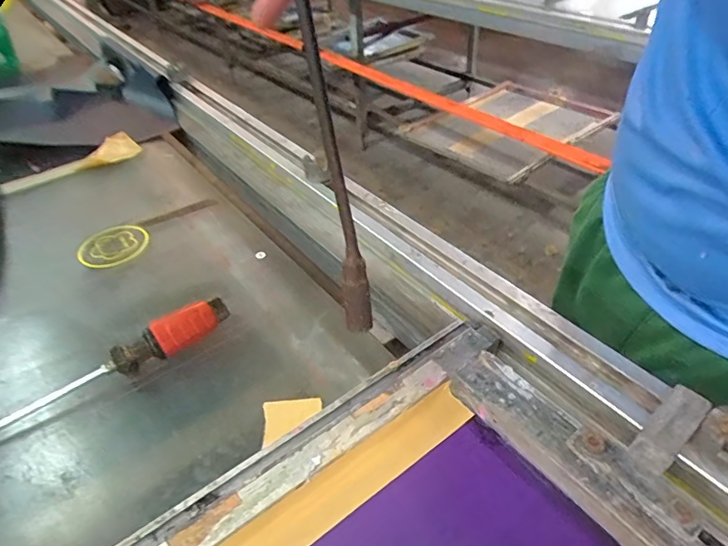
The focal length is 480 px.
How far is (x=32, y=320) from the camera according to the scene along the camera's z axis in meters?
0.486

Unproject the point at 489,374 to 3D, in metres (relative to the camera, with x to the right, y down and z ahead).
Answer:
(0.101, 0.082, 0.384)

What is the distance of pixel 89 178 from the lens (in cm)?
70.3

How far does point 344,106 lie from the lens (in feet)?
7.980

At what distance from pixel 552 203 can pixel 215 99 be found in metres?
1.407

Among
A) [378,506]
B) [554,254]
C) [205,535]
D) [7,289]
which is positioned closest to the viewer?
[205,535]

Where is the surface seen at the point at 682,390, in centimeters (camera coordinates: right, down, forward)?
(22.5, 8.3, 33.5)

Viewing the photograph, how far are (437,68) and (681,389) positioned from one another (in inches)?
106.22

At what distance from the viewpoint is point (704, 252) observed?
0.310 metres

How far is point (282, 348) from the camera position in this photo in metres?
0.452

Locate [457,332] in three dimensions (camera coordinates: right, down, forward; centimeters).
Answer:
(8.2, 5.2, 41.8)

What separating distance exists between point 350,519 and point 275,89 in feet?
8.665

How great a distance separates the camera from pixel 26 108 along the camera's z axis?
0.839 metres

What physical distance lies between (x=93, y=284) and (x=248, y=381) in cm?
22.9

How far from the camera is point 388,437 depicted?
0.371 m

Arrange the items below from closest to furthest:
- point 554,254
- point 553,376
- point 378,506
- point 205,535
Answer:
point 205,535 < point 378,506 < point 553,376 < point 554,254

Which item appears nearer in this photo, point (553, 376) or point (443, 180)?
point (553, 376)

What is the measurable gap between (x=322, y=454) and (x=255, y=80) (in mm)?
2639

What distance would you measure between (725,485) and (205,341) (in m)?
0.412

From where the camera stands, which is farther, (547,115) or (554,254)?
(547,115)

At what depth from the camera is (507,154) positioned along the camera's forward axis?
5.951 feet

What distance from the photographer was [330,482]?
34.7cm

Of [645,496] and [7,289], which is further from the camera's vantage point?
[7,289]
